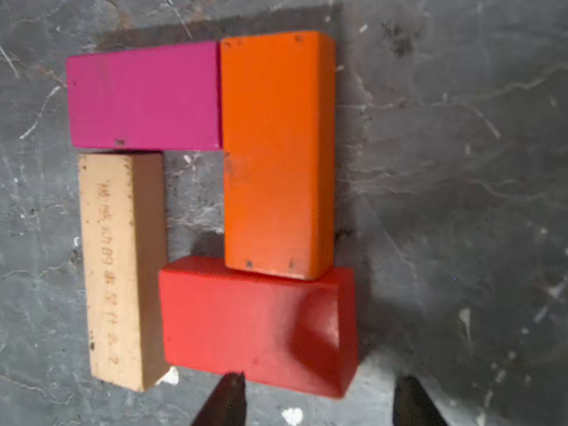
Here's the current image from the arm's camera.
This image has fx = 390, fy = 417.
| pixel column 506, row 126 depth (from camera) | 9 cm |
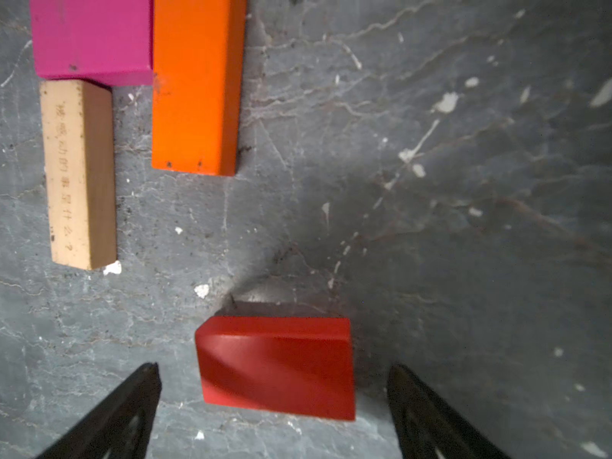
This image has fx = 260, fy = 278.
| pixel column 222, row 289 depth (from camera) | 11 cm |
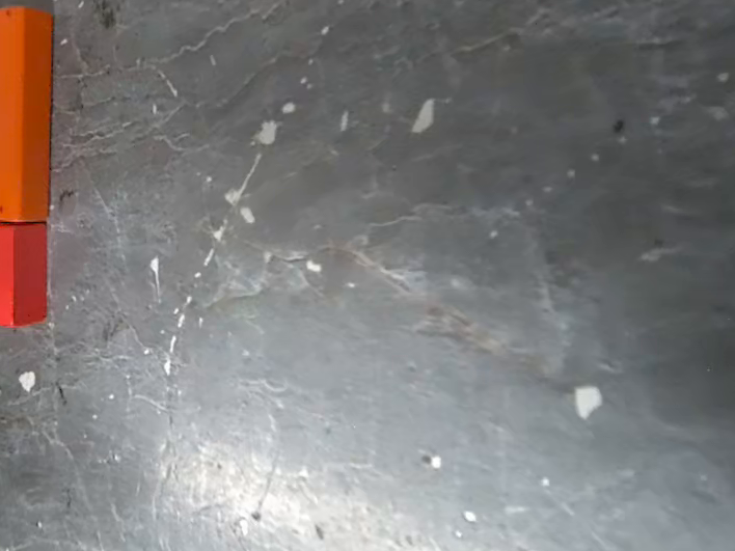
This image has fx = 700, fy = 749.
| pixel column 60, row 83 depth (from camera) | 19 cm |
